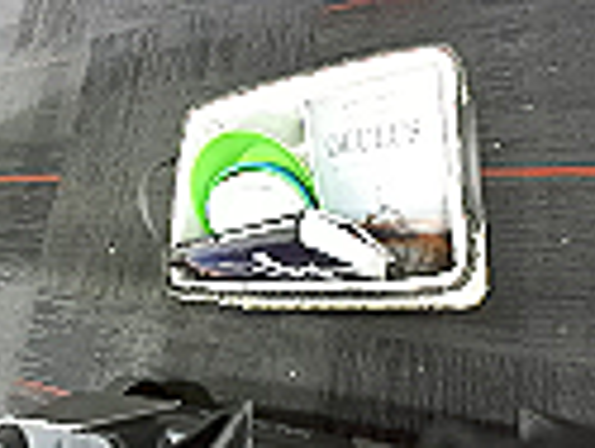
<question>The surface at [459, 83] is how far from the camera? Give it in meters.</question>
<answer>0.459</answer>
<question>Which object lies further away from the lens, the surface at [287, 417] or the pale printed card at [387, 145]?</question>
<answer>surface at [287, 417]</answer>
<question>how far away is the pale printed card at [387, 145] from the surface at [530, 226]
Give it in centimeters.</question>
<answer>22.4</answer>
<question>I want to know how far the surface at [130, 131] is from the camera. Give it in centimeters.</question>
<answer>92.3</answer>
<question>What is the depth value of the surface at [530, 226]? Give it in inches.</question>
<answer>21.2</answer>
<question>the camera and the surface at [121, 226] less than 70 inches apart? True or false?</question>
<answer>true</answer>
